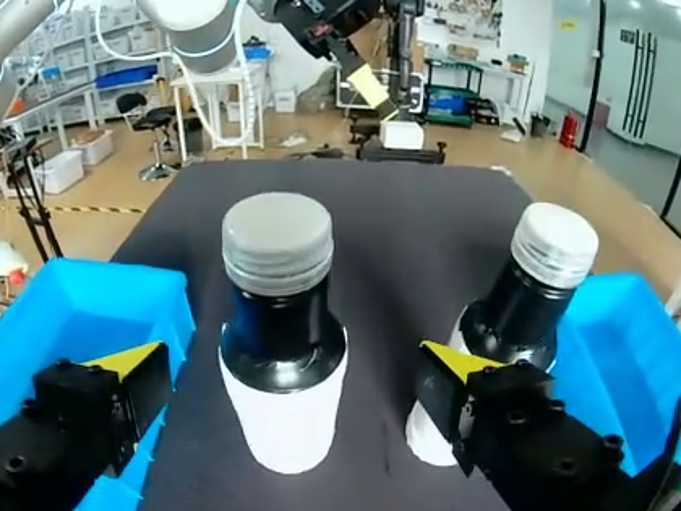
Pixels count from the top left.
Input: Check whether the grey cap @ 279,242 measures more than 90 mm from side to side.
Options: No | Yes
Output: No
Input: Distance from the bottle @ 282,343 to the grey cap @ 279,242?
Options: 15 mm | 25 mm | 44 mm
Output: 44 mm
